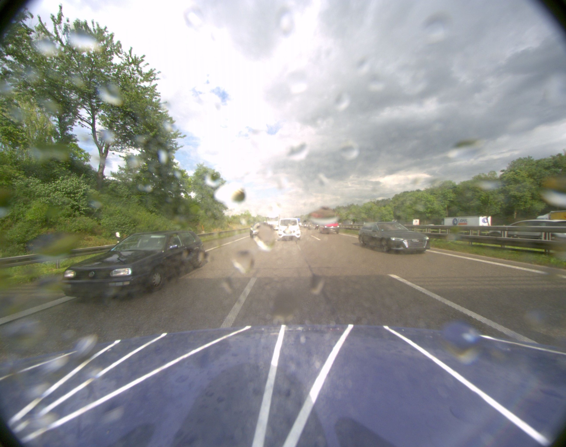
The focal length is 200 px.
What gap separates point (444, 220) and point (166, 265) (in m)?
83.2

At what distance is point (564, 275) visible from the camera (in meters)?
5.42

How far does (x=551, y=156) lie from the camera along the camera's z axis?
53.1 metres

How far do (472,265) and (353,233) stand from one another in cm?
1631

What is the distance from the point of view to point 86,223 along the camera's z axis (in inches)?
476

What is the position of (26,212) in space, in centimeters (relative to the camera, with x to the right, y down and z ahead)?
(-1302, -65, 1003)

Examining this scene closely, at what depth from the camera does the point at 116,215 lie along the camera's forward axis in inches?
576

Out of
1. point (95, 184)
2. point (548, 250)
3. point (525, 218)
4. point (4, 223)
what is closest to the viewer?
point (548, 250)

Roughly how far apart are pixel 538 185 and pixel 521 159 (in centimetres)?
2282

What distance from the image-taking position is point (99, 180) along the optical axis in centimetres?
1664

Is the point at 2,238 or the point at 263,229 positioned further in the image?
the point at 263,229

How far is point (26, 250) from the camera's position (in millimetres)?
8700

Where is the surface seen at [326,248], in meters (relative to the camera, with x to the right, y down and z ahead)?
(2.63, 1.42, 12.35)

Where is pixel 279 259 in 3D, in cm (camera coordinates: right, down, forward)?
(-23, 153, 909)

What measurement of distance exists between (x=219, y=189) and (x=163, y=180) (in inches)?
713

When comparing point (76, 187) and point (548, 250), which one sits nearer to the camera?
point (548, 250)

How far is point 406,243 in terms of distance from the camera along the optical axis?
8.81 metres

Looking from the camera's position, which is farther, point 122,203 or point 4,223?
point 122,203

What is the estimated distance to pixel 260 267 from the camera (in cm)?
747

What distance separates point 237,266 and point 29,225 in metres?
9.87

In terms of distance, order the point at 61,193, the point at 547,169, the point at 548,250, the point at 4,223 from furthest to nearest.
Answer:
1. the point at 547,169
2. the point at 61,193
3. the point at 4,223
4. the point at 548,250

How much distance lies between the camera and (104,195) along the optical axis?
15849 millimetres

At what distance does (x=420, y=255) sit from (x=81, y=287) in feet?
36.8
